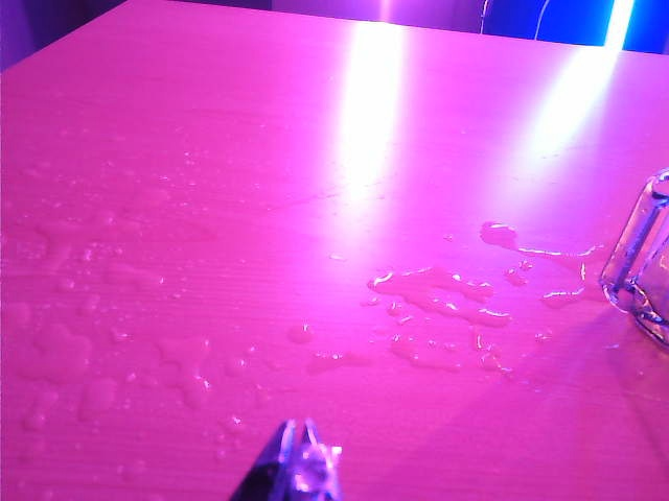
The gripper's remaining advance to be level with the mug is 17 cm.
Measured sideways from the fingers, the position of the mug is 18 cm to the right.
